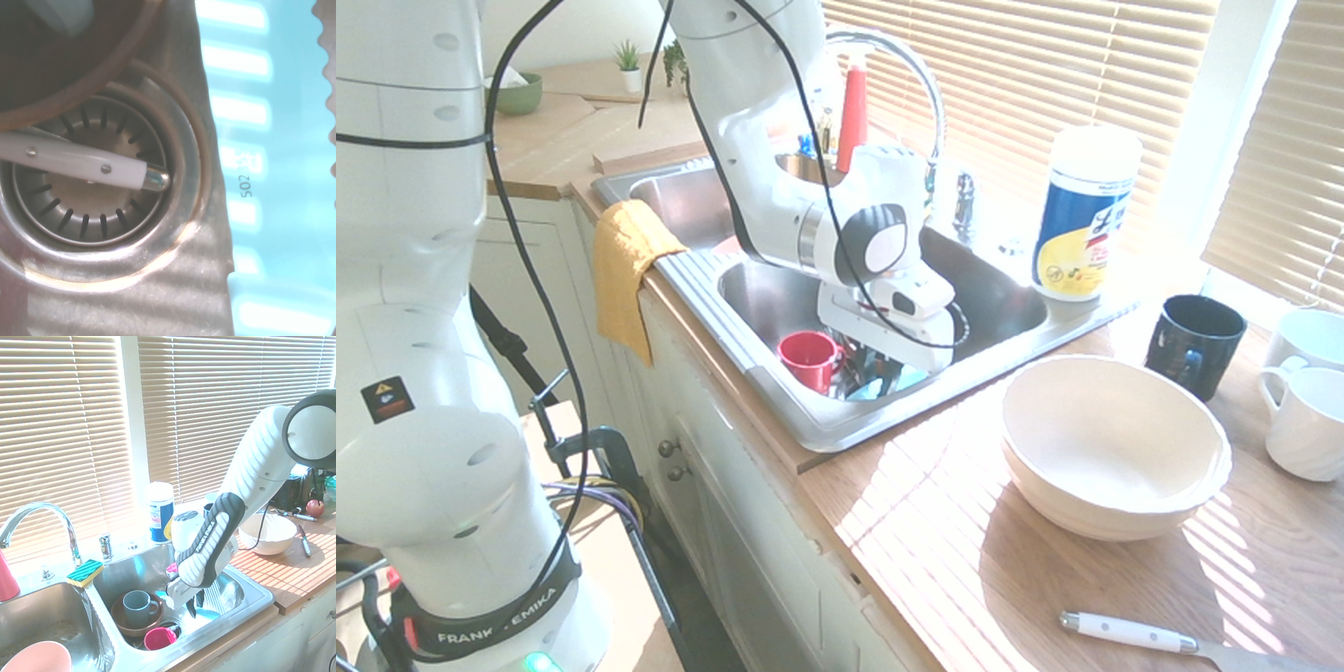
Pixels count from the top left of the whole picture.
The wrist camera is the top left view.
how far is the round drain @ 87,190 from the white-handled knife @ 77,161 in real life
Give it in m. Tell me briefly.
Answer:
Measured in 3D, the distance from the white-handled knife @ 77,161 to the round drain @ 87,190 is 0.023 m.
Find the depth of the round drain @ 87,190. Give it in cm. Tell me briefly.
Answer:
The range from the camera to the round drain @ 87,190 is 22.1 cm.
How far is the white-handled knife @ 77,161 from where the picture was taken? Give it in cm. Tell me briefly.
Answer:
The white-handled knife @ 77,161 lies at roughly 20.3 cm from the camera.
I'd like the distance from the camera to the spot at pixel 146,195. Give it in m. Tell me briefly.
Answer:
The camera is separated from the spot at pixel 146,195 by 0.225 m.
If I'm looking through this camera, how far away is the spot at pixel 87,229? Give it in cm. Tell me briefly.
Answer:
The spot at pixel 87,229 appears at a camera distance of 22.5 cm.
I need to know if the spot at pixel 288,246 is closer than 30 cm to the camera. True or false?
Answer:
true
